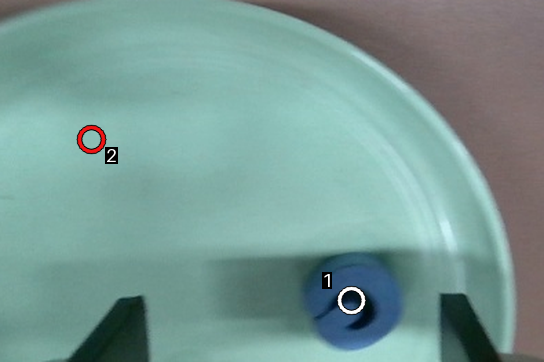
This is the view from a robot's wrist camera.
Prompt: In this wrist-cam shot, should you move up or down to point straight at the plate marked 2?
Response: Up.

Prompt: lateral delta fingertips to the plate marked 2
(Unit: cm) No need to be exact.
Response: 6 cm to the left.

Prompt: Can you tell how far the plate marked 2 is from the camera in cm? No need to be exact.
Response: Around 16 cm.

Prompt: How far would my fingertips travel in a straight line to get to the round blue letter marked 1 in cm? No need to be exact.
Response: Around 2 cm.

